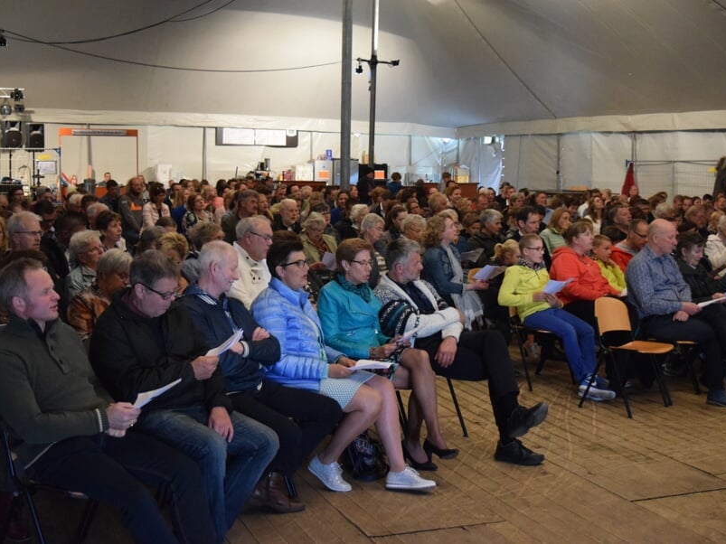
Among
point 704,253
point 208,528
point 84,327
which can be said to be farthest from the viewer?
point 704,253

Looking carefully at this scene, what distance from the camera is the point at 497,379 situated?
15.0 ft

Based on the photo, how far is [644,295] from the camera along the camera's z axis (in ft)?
19.4

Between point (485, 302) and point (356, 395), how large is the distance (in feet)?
9.41

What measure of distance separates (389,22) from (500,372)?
1597cm

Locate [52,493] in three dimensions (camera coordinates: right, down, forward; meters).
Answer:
(-1.35, 0.97, 3.97)

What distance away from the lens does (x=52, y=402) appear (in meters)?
3.05

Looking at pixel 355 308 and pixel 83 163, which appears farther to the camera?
pixel 83 163

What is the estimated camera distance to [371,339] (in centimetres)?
445

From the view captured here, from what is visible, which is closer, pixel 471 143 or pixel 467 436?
pixel 467 436

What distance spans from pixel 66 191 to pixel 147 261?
576 inches

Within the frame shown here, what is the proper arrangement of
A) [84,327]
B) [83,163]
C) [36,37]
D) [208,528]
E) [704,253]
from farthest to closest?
[83,163] > [36,37] > [704,253] > [84,327] > [208,528]

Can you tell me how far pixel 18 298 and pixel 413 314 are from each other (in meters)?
2.13

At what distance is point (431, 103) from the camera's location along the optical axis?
2245 centimetres

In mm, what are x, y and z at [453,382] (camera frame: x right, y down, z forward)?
(645, 790, 6418)

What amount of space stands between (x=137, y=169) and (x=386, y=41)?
21.5ft

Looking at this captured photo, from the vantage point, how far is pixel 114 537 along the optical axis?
11.6ft

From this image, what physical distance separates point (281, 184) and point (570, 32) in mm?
6082

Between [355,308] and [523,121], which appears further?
[523,121]

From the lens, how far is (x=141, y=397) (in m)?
3.03

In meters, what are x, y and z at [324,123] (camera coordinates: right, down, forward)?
(-0.97, -3.71, 22.55)

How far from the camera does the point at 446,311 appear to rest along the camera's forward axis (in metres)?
4.71

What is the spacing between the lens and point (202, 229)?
5157 mm
